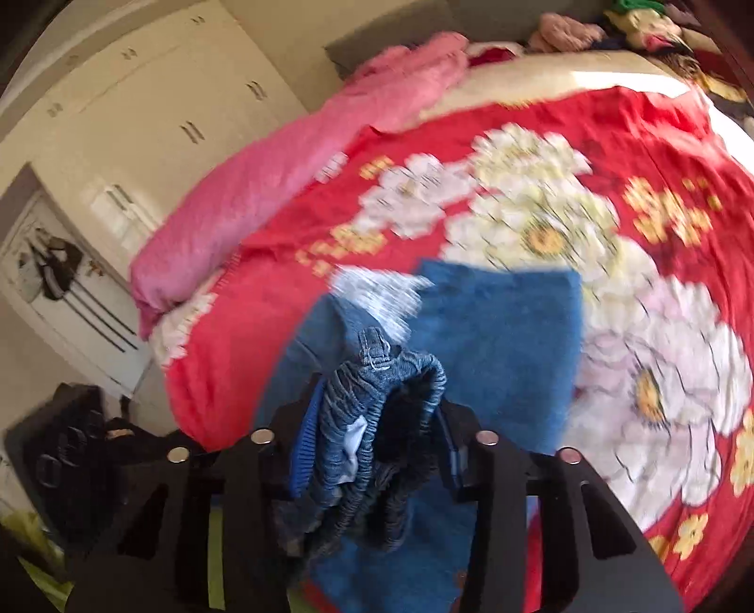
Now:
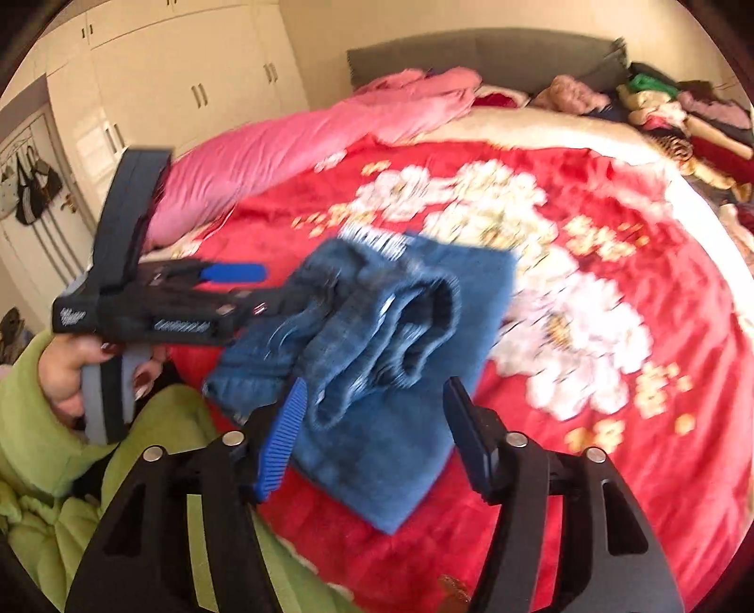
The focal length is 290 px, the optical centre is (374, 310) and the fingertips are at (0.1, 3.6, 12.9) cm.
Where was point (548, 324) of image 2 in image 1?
[635, 387]
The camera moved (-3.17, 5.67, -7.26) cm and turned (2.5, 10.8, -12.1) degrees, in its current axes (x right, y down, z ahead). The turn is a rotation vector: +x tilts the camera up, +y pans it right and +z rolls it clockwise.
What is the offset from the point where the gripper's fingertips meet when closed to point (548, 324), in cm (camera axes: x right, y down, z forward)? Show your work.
Match in image 1: (635, 387)
Lens distortion: too large to triangulate
Depth by eye ≈ 18.8 cm
Right of the camera ≈ 13.0 cm
Down from the camera ≈ 1.0 cm
From the fingertips = (right, down, depth) − fingertips = (13.0, 1.0, 18.8) − (0.1, 3.6, 12.9) = (12.9, -2.6, 5.9) cm
Between the fingers? no
